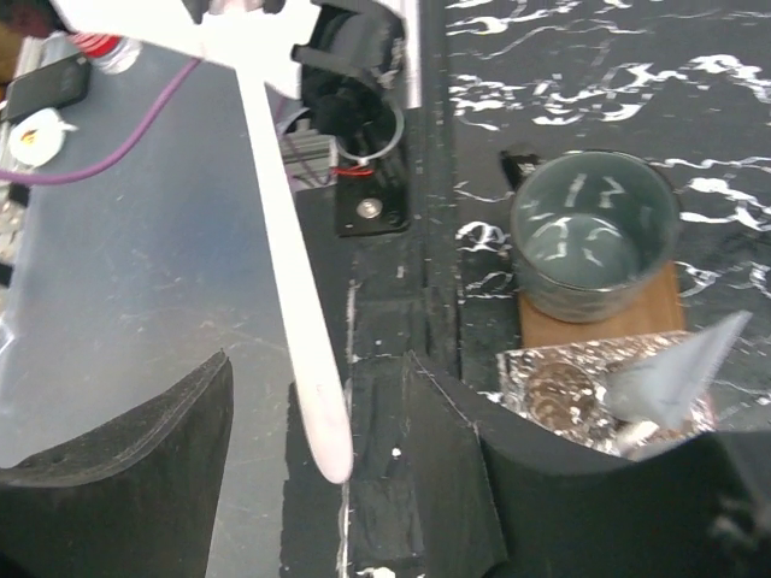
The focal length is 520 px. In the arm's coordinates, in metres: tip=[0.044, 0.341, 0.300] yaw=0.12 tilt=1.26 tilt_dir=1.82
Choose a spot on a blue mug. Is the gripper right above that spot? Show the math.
Blue mug: at (595, 216)
Where the gripper would land: (328, 374)
Error right in the picture ≈ 0.128 m
Error up in the picture ≈ 0.142 m
Picture right, in the arm's axes = (cos(yaw), sin(yaw)) = (cos(0.12), sin(0.12)) = (0.993, 0.120)
Picture up, in the arm's axes = (-sin(yaw), cos(yaw)) = (-0.120, 0.993)
Move = error right × picture right + error up × picture up = 0.128 × (0.993, 0.120) + 0.142 × (-0.120, 0.993) = (0.110, 0.156) m
Goal = tip + move = (0.044, 0.341) + (0.110, 0.156) = (0.154, 0.497) m
Length of the move = √(0.110² + 0.156²) = 0.191 m
Lined up (within 0.02 m)? 0.191 ≥ 0.02, so no
